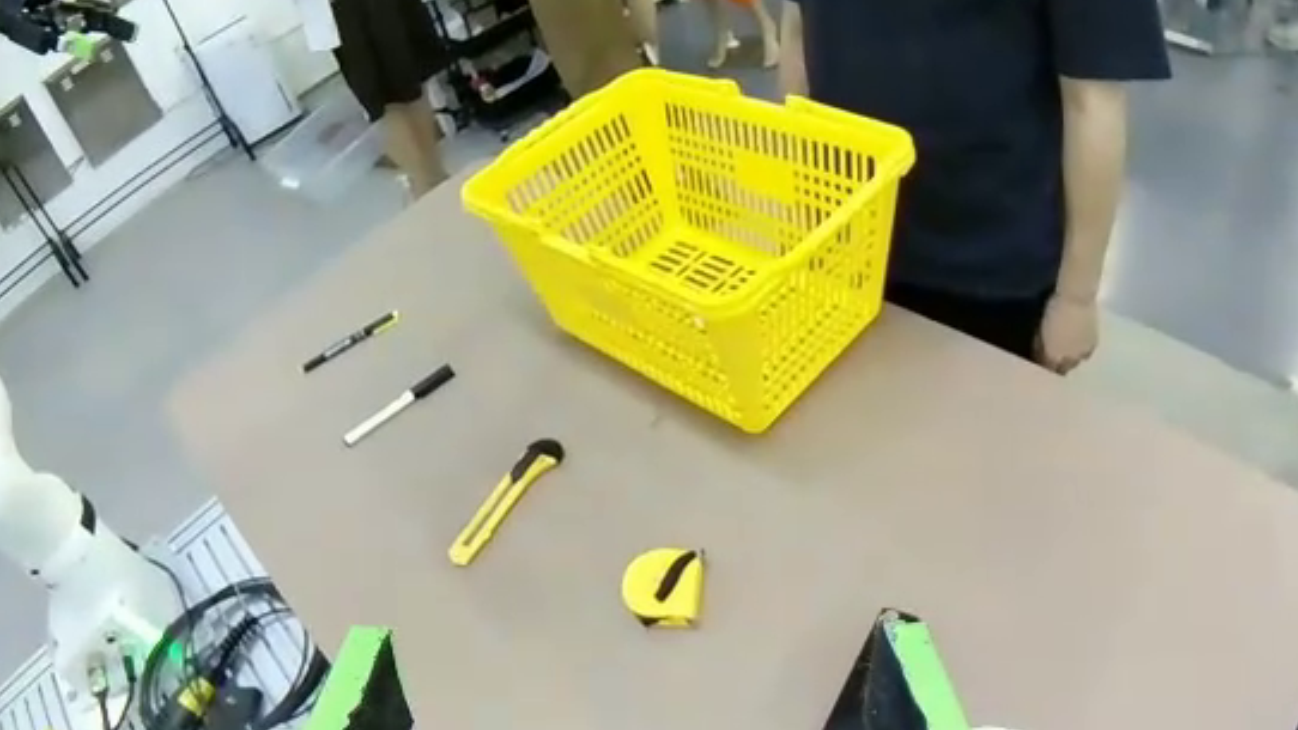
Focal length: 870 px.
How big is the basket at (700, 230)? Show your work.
Actual size ≈ 37.0 cm
Opposite edges: (540, 128), (877, 309)
Size in the image = √((877 − 540)² + (309 − 128)²) = 383 px
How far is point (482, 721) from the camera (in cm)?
61.9
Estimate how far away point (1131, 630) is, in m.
0.528
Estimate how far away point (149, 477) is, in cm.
236.2
